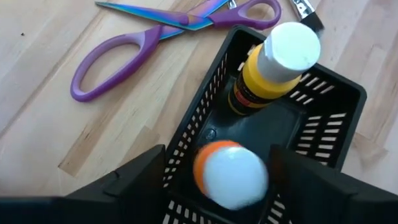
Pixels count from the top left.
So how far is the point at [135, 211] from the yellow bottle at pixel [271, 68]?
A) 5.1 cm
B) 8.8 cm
B
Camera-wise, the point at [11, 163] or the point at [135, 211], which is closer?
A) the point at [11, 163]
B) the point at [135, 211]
B
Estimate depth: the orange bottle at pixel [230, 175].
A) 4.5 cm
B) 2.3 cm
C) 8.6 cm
C
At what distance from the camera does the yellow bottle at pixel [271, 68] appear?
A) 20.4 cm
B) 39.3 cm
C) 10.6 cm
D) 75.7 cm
C
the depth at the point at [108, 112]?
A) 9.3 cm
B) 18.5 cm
B
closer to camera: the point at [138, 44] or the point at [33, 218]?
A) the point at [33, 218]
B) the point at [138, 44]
A
